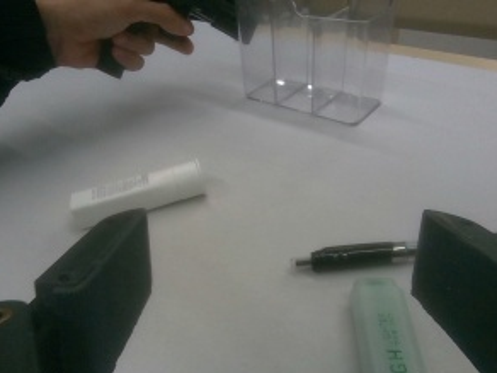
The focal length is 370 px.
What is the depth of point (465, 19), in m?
1.483
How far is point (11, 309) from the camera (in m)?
0.062
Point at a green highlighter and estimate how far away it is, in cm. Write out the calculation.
Location: (390, 356)
Edge pixels: (360, 350), (413, 340)
Apparent size = √((413 - 360)² + (350 - 340)²) = 54 px
Actual size ≈ 2.3 cm
Depth = focal length · actual size / apparent size = 370 · 2.3 / 54 = 15.8 cm
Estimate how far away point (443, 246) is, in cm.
8.6
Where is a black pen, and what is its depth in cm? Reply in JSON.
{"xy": [339, 258], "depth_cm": 20.4}
